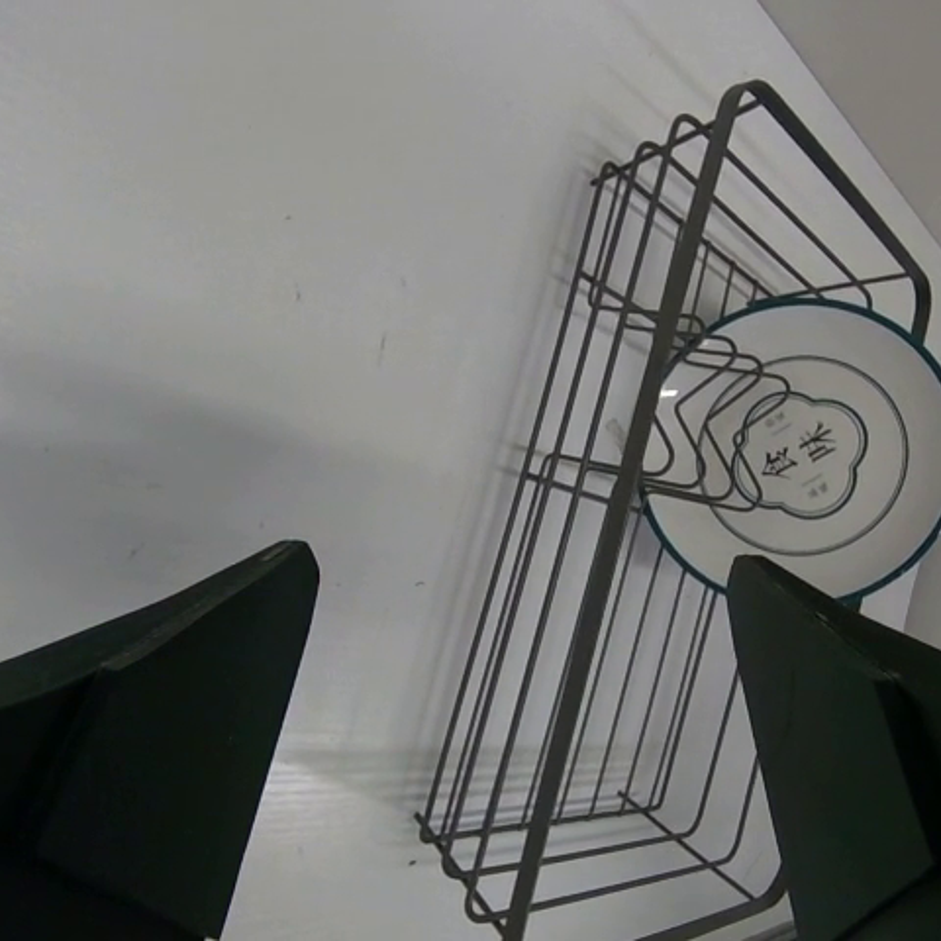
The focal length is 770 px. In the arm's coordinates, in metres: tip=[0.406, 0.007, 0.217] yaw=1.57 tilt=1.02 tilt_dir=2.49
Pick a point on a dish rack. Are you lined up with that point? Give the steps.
Dish rack: pixel (594, 783)
Going straight down, the gripper lands at: (163, 465)
Error right in the image ≈ 0.252 m
Error up in the image ≈ -0.231 m
Image right, in the arm's axes = (cos(yaw), sin(yaw)) = (cos(1.57), sin(1.57)) = (0.001, 1.000)
Image up, in the arm's axes = (-sin(yaw), cos(yaw)) = (-1.000, 0.001)
Move = error right × image right + error up × image up = 0.252 × (0.001, 1.000) + (-0.231) × (-1.000, 0.001) = (0.231, 0.252) m
New position = tip + move = (0.406, 0.007) + (0.231, 0.252) = (0.637, 0.259) m
Length of the move = √(0.231² + 0.252²) = 0.342 m
Lined up (within 0.02 m)? 0.342 ≥ 0.02, so no
